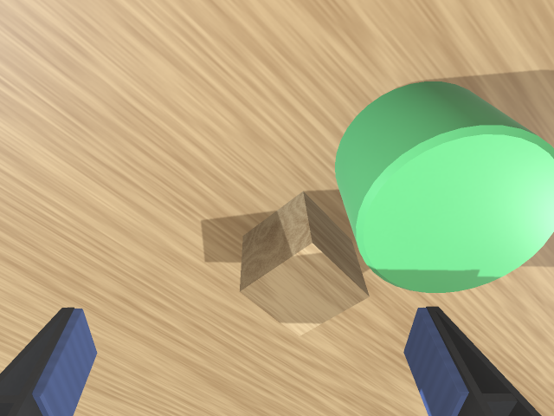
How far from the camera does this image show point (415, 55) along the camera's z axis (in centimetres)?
9.8

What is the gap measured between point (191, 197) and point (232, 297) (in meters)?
0.044

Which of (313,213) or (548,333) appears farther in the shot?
(548,333)

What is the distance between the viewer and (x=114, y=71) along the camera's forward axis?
97 mm

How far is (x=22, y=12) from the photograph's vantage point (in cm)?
8.9

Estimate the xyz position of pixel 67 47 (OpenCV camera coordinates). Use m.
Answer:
(-0.052, -0.040, 0.093)

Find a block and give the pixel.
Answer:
(300,267)

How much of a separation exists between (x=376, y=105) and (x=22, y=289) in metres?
0.135

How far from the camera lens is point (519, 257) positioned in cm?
9.3

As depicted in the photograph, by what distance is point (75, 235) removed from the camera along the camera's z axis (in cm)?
12.4

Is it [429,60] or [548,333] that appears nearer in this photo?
[429,60]

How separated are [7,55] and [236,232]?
0.257 feet

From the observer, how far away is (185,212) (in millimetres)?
121

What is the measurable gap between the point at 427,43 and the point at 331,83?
24 millimetres

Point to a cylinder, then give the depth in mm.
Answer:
(447, 188), 82 mm

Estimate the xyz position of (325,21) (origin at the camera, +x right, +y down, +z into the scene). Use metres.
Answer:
(0.011, -0.044, 0.093)

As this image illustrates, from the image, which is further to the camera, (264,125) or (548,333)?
(548,333)

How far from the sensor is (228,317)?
0.485ft

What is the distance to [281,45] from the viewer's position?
0.096m
